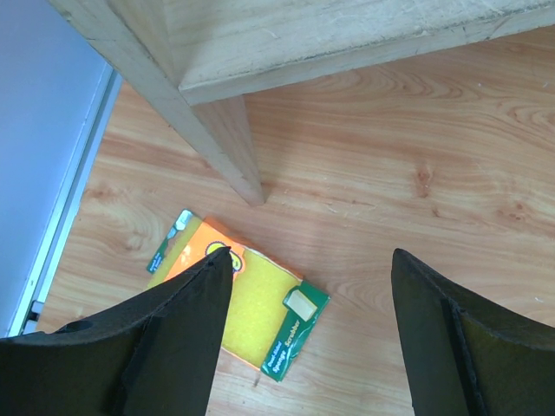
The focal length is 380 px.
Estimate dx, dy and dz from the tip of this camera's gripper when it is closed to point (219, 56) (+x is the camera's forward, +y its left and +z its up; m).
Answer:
(0.005, 0.036, 0.080)

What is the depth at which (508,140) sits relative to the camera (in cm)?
33.9

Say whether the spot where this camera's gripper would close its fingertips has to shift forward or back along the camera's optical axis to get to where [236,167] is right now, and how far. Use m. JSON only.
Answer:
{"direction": "forward", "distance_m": 0.102}

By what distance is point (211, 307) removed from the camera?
118 mm

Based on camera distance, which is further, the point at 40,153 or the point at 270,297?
the point at 40,153

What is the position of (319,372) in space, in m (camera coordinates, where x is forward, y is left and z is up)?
(0.323, -0.037, -0.144)

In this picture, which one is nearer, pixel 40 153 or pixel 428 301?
pixel 428 301

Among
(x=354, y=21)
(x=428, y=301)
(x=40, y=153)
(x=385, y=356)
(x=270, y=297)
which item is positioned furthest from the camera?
(x=40, y=153)

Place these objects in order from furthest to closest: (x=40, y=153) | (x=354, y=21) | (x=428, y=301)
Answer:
(x=40, y=153) > (x=354, y=21) > (x=428, y=301)

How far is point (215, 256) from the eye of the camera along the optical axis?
13.0cm

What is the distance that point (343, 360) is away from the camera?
1.057 ft

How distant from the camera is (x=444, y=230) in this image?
33.2 centimetres

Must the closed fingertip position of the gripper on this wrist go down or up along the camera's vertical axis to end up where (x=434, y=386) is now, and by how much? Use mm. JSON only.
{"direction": "down", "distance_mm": 27}

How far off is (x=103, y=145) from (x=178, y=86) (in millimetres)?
278

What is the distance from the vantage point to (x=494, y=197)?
0.331m

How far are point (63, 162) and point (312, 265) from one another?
0.302 m

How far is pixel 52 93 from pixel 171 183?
156 millimetres

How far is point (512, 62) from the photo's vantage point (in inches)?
13.95

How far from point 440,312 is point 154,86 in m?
0.127

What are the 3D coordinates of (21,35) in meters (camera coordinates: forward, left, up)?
(0.356, 0.227, 0.153)

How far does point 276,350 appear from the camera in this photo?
0.268 metres

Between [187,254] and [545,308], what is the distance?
308mm

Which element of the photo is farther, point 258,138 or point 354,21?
point 258,138

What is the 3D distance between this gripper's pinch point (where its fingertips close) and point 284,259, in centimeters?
20.1

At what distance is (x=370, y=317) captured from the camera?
0.326m

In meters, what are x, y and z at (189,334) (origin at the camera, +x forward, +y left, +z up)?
(0.099, 0.022, -0.033)

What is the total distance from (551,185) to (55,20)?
0.500 m
